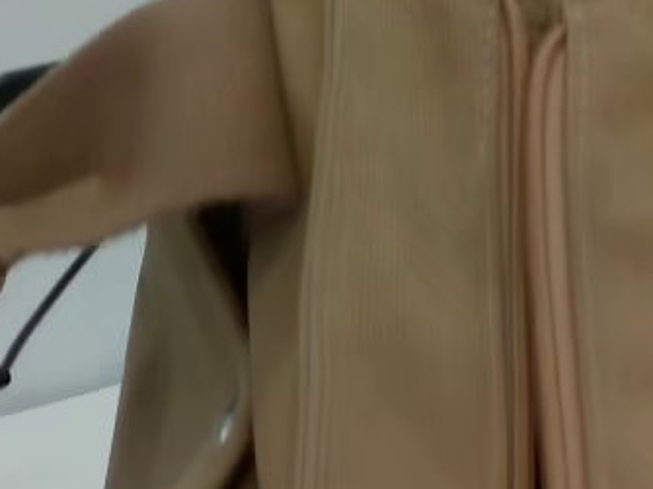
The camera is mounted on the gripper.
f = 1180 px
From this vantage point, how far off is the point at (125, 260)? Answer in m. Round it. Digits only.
0.87
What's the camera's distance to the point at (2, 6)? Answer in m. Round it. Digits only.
0.80
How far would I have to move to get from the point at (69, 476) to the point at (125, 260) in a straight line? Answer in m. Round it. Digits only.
0.19
